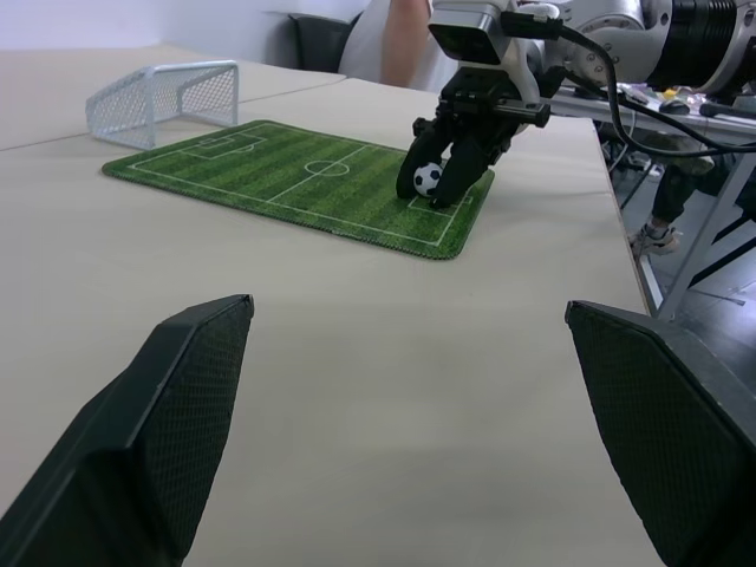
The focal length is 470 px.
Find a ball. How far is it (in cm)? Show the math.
Location: (428, 178)
Opposite edges: (418, 193), (433, 163)
Size in pixels = sqrt((433 - 418)^2 + (193 - 163)^2) = 34 px
Real size ≈ 2.2 cm
Distance = focal length * real size / size in pixels = 470 * 2.2 / 34 = 30.4 cm
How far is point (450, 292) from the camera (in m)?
0.217
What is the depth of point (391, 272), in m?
0.225
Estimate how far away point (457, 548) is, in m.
0.107
